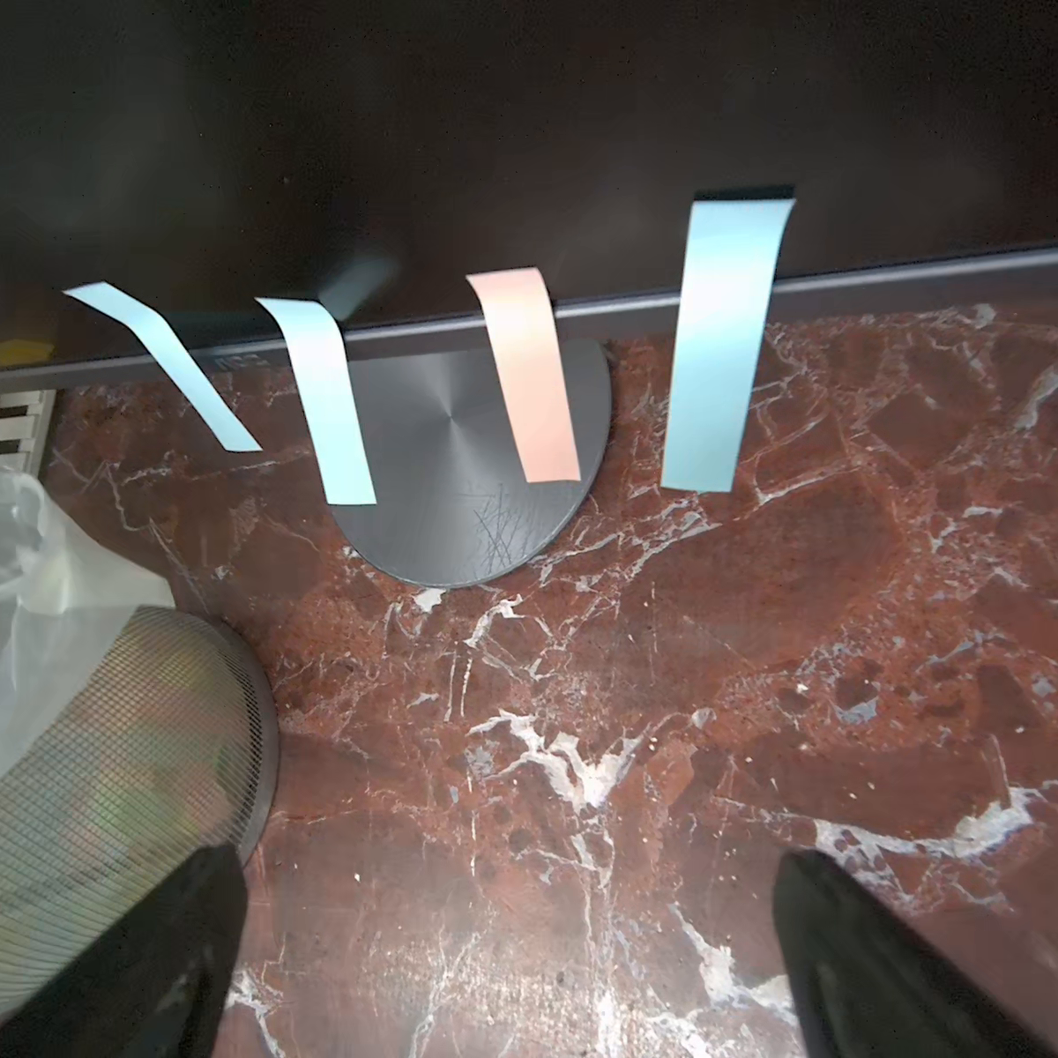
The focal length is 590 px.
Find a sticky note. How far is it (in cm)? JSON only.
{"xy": [732, 229], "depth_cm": 12.7}
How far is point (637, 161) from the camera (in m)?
0.113
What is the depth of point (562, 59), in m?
0.095
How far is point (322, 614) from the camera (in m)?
0.396
